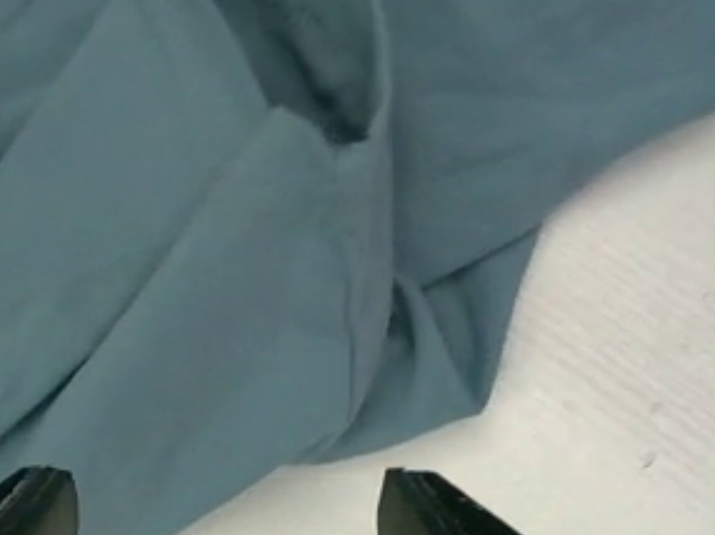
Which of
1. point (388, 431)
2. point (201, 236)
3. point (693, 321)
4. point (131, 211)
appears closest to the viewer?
point (201, 236)

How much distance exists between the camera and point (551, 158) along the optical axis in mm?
276

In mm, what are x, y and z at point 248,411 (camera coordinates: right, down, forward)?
(-28, 37, 254)

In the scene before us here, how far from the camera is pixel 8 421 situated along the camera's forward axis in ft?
0.84

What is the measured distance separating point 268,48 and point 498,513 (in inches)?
6.13

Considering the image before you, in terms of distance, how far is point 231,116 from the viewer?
231mm

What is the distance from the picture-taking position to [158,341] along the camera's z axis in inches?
9.39

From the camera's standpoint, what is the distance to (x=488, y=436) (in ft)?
0.99

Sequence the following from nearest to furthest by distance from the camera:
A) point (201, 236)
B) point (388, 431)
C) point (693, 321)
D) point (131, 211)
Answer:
point (201, 236)
point (131, 211)
point (388, 431)
point (693, 321)

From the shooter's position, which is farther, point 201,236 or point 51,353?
point 51,353

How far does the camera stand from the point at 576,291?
0.30 m

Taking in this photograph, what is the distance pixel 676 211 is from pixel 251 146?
141 millimetres

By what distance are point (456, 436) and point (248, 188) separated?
0.396 feet

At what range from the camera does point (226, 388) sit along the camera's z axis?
0.25 meters

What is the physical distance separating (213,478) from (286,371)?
4.2cm

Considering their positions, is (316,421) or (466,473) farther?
(466,473)

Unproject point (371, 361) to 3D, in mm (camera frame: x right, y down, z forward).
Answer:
(3, 24, 255)

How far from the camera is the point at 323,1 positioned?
0.787 feet

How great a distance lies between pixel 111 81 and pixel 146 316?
0.06 meters

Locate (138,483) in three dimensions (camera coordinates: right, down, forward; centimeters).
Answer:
(-6.2, 6.1, 27.0)

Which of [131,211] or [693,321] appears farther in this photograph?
[693,321]

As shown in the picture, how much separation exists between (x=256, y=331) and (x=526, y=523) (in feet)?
0.39

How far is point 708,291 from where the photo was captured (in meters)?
0.30
